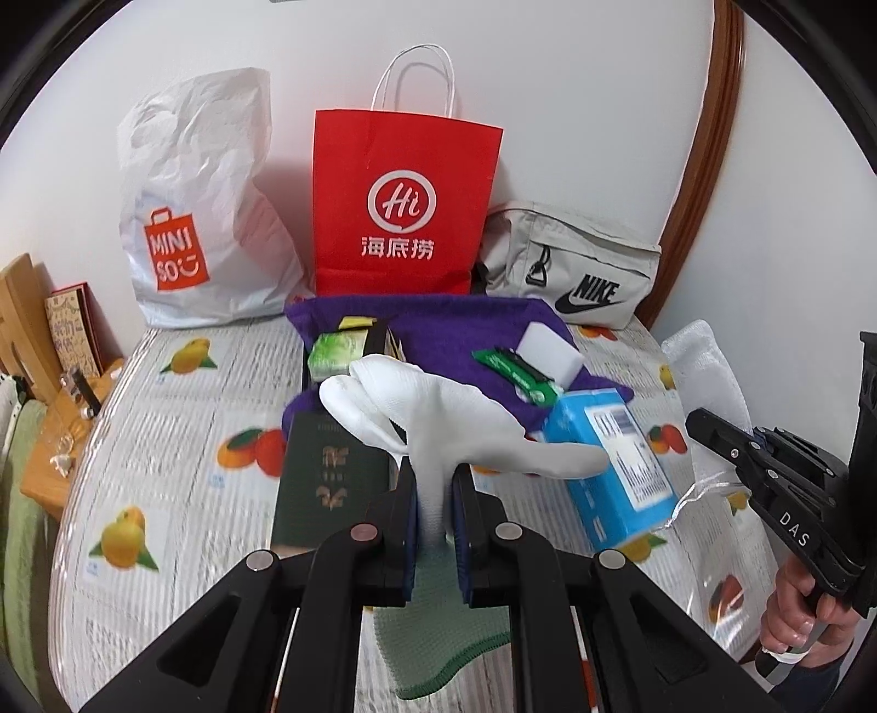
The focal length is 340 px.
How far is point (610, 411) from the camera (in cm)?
31.2
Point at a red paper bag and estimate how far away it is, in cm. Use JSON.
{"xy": [403, 208], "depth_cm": 38.4}
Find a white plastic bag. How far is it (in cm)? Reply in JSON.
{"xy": [202, 208], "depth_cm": 25.6}
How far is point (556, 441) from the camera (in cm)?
32.8
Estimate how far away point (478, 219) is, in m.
0.408
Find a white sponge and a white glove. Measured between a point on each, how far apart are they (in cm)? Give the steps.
White sponge: pixel (551, 351), depth ≈ 38.9 cm
White glove: pixel (438, 416), depth ≈ 12.3 cm
Gap in the image plane ≈ 14.9 cm
Depth gap = 38.9 − 12.3 = 26.6 cm
Straight-line distance = √(gap in the image plane² + depth gap²) = √(14.9² + 26.6²) = 30.5 cm
